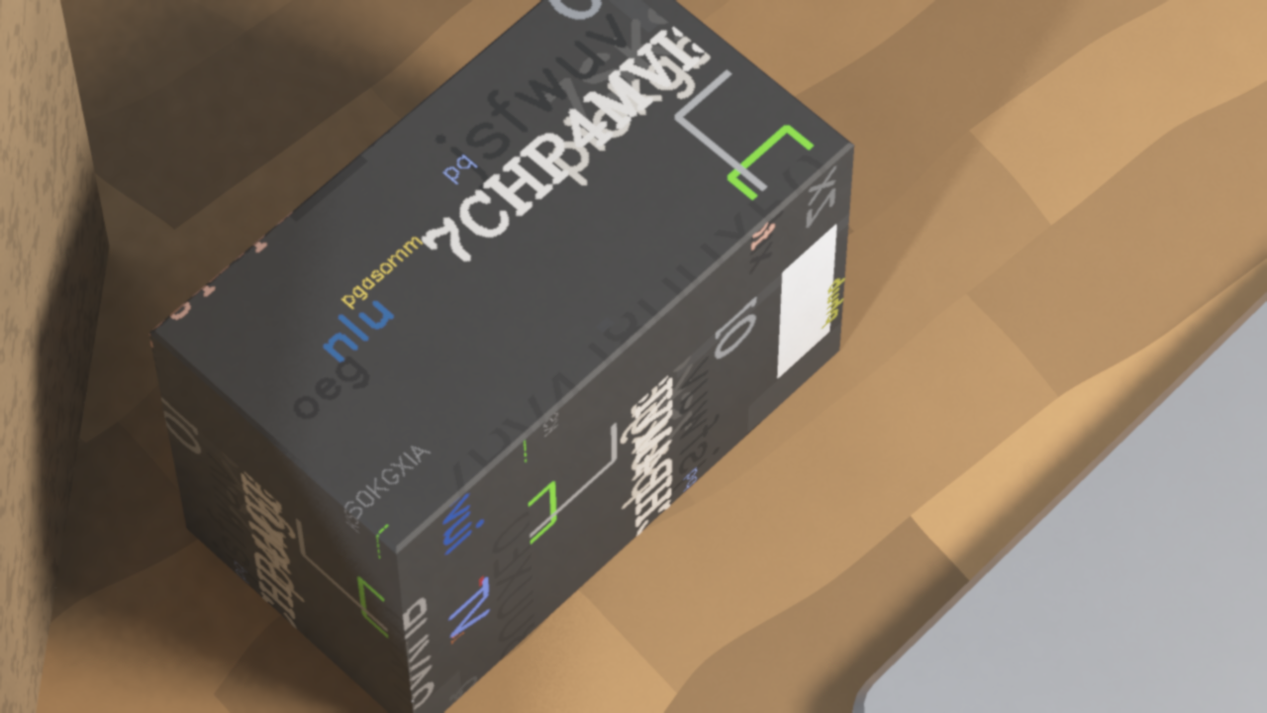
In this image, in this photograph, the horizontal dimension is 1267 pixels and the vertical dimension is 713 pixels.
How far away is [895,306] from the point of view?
0.938 metres

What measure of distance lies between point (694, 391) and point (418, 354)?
6.7 cm

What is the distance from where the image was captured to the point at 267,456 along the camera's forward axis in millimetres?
840

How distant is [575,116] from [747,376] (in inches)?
2.71

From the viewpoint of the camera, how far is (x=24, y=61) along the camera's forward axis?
83.3 cm

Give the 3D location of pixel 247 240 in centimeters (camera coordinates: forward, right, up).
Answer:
(94.6, -7.9, 2.4)

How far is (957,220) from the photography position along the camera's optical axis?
0.948 meters

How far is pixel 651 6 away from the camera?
878 millimetres

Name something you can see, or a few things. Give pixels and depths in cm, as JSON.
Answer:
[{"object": "box", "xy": [507, 339], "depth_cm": 84.2}]

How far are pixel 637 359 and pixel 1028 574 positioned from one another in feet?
0.319

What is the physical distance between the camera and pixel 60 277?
0.888 meters

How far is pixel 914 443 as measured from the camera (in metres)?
0.922

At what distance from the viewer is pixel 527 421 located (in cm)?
83.4

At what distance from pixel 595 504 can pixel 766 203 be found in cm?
7.0

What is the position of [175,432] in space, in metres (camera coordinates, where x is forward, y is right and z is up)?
(0.873, -0.087, -0.014)

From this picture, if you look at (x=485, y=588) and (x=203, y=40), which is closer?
(x=485, y=588)

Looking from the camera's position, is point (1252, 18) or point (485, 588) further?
point (1252, 18)
